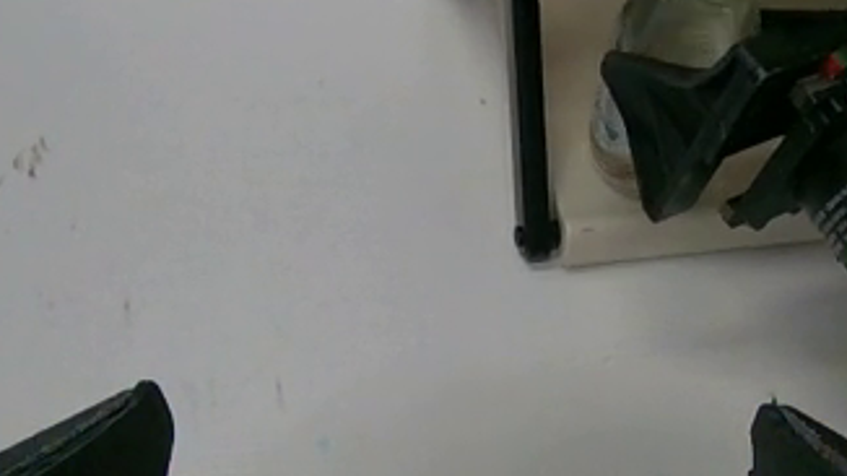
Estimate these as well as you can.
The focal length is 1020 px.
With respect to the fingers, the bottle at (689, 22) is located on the right.
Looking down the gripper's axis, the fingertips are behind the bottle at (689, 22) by 29.0 centimetres.
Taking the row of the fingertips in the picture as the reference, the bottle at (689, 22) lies above it.
